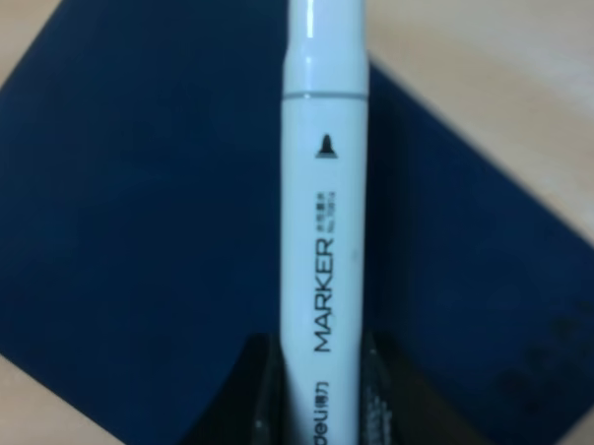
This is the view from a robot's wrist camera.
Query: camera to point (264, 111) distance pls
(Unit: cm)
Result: 18.2
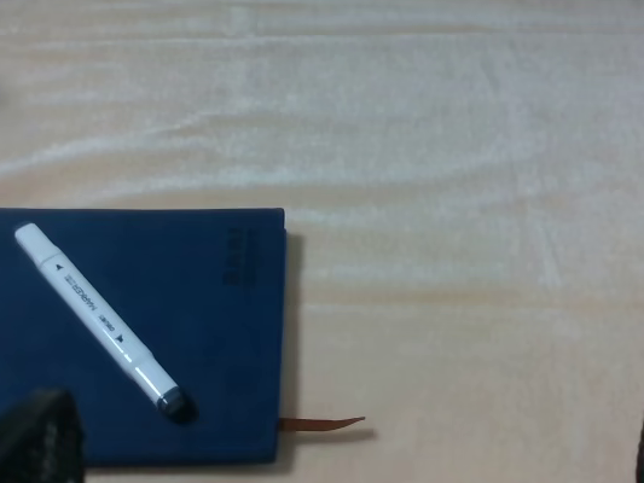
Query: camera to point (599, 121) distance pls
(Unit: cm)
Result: 52.3
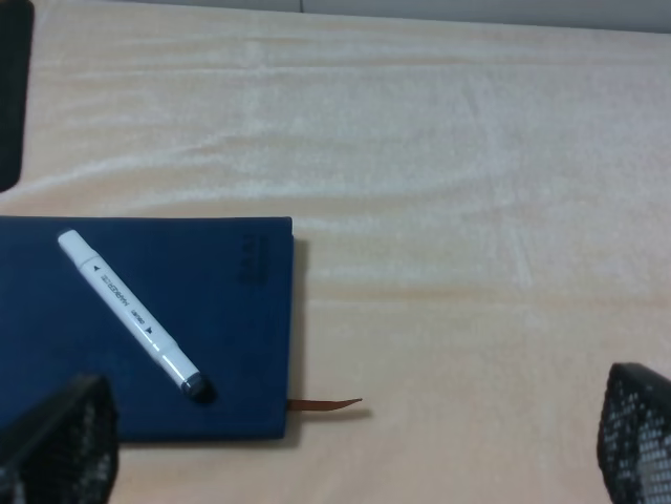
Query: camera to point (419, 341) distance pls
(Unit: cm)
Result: 40.8
